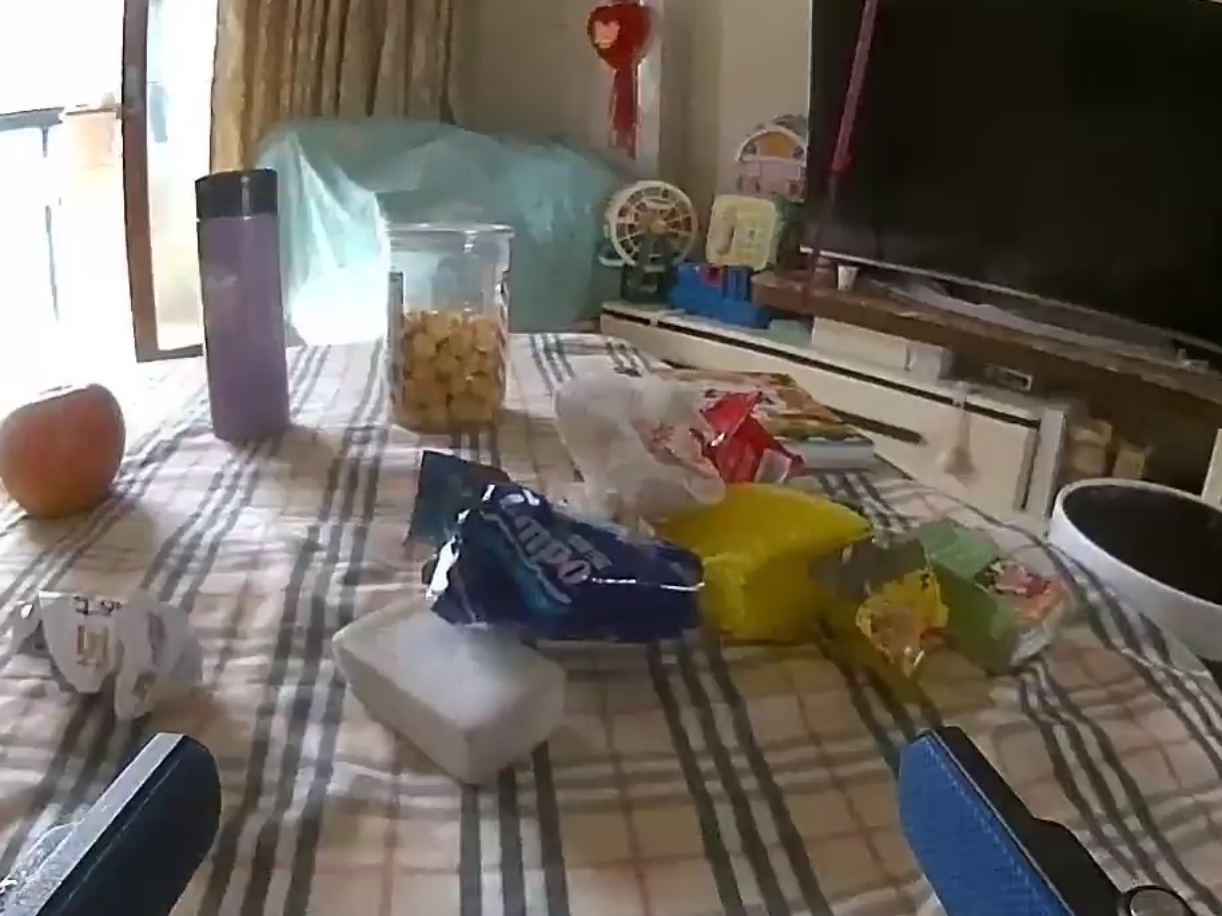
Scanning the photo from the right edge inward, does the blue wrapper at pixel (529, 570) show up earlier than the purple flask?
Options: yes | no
yes
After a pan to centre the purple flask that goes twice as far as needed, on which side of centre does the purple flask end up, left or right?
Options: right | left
right
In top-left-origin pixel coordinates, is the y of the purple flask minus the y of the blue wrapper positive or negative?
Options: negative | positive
negative
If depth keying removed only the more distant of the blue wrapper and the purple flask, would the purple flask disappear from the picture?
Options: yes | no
yes
